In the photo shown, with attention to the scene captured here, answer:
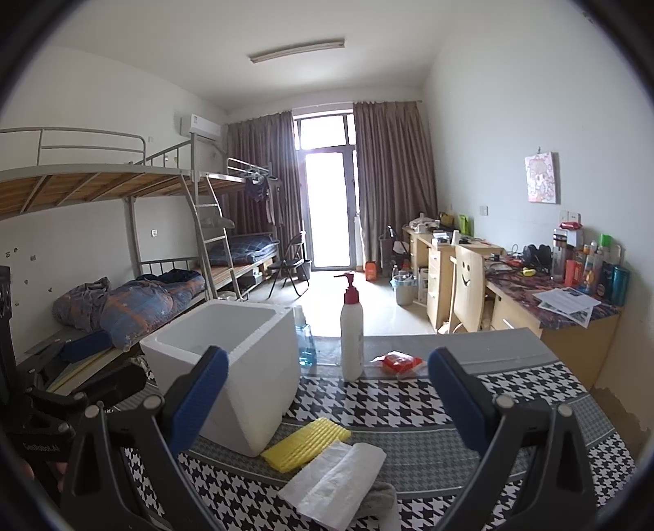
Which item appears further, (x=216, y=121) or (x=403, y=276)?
(x=216, y=121)

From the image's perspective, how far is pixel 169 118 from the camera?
228.4 cm

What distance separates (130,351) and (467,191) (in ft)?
11.070

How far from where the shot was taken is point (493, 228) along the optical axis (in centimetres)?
173.8

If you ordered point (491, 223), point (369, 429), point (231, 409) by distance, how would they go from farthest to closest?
point (491, 223) > point (369, 429) > point (231, 409)

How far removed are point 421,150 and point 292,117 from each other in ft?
6.873

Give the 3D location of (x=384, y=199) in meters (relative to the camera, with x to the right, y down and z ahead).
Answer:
(0.856, -1.182, 3.572)

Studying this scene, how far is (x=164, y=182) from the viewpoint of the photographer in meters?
1.745

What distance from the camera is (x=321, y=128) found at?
358.3 centimetres

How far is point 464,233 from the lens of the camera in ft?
7.521

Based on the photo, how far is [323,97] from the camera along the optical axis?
3.259m

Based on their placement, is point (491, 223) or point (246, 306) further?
point (491, 223)

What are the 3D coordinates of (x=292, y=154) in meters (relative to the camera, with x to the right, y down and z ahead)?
(-0.562, -1.946, 3.579)

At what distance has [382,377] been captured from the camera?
43.3cm

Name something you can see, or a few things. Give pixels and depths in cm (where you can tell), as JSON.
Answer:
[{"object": "grey cloth", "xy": [380, 496]}, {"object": "pump bottle", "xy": [352, 331], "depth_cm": 40.8}, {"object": "red packet", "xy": [399, 363], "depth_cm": 43.2}]

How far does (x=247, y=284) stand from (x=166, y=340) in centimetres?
300.0

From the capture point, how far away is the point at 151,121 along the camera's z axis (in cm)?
202.0

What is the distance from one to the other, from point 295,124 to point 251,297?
9.432 ft
